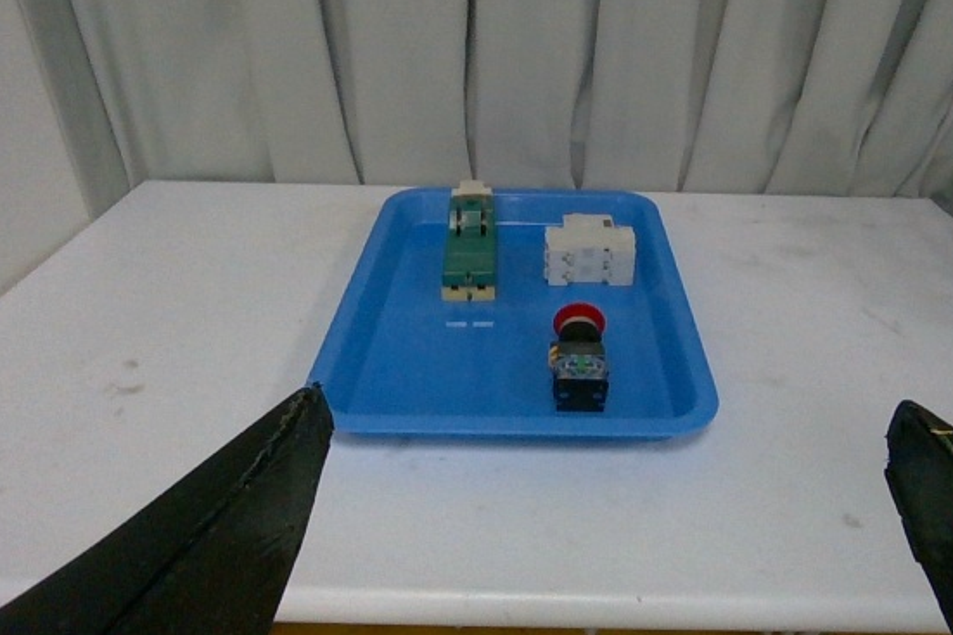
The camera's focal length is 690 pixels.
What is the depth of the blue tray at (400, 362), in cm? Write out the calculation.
Real size ~ 25.9 cm
Opposite edges: (338, 312), (693, 316)
Apparent size = sqrt((693 - 338)**2 + (316 - 312)**2) = 355 px
Depth = focal length * real size / apparent size = 690 * 25.9 / 355 = 50.3 cm
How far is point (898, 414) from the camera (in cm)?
9.9
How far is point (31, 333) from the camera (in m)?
0.529
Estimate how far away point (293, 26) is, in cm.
64.2
